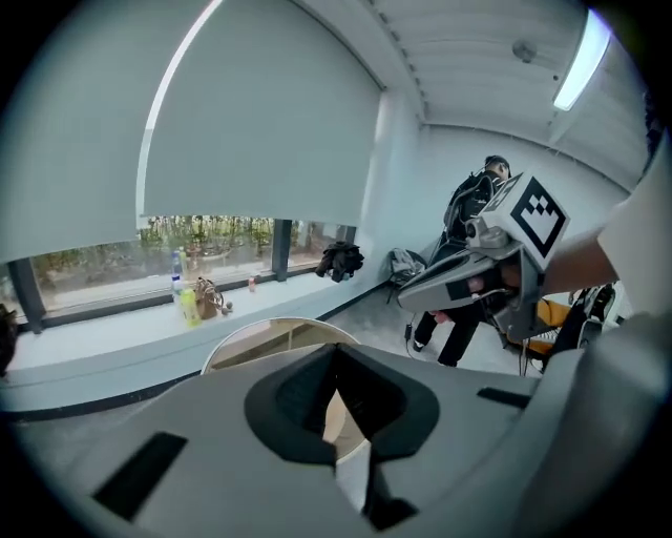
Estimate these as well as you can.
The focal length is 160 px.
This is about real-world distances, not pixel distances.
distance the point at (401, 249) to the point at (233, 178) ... 2.3m
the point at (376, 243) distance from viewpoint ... 1.9m
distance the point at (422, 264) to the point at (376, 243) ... 0.9m
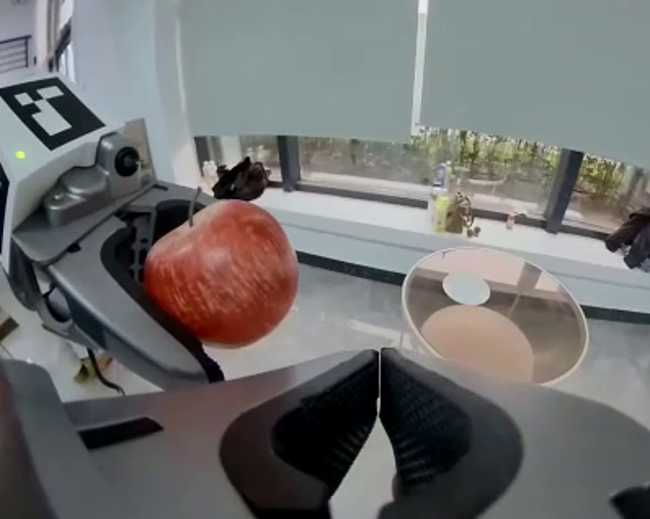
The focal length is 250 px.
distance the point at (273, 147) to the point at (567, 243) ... 2.2m
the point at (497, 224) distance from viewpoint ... 1.2m
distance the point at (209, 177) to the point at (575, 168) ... 2.4m
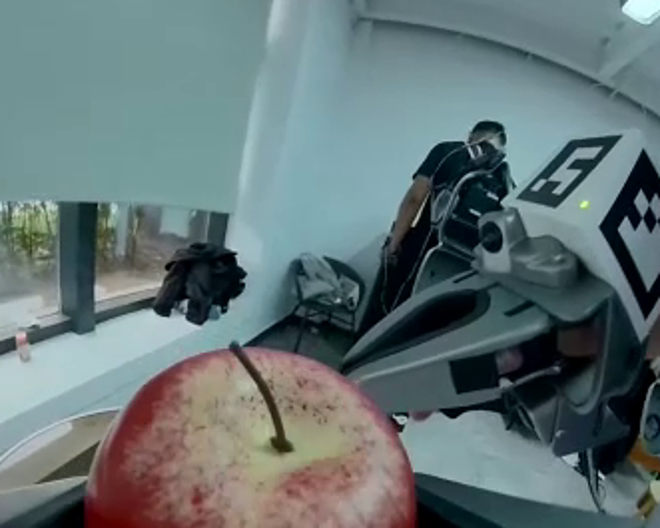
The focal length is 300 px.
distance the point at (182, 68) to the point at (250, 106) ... 0.6m
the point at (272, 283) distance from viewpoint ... 2.1m
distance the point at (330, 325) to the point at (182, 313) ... 1.8m
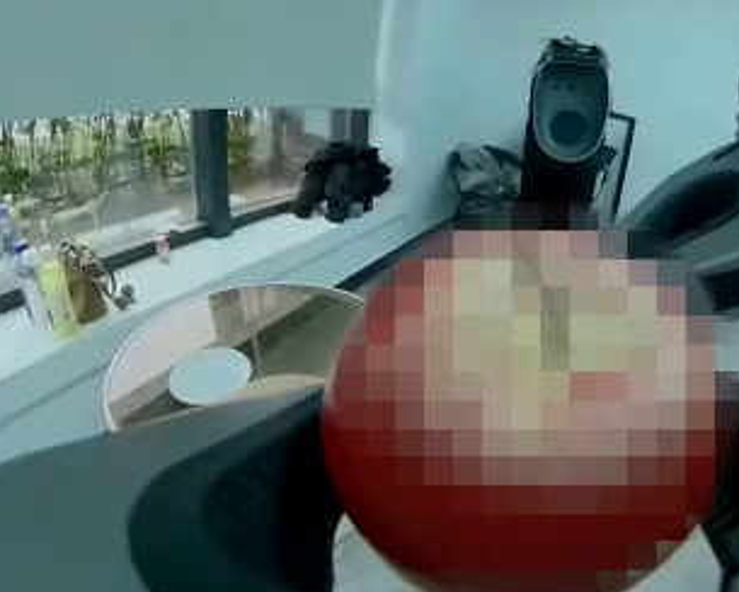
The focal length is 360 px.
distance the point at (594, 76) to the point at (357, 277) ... 1.6m
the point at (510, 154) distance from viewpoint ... 2.6m
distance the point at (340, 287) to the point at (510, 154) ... 1.7m
